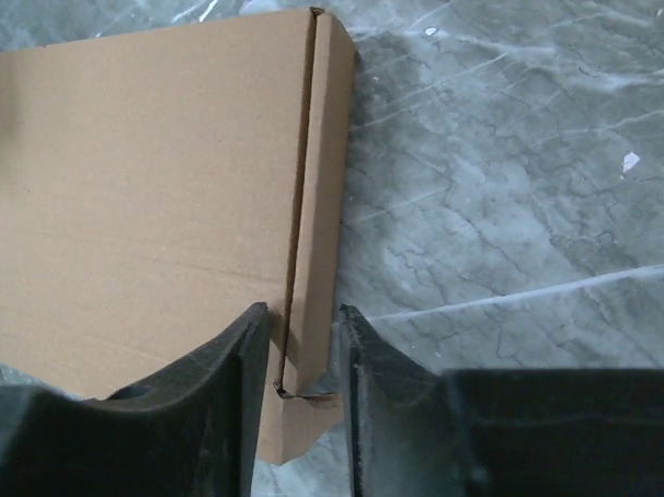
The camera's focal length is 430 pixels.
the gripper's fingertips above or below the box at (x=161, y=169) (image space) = Below.
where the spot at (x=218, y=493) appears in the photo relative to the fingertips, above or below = Below.
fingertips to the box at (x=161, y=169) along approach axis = 2.1in.
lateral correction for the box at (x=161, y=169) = Left.
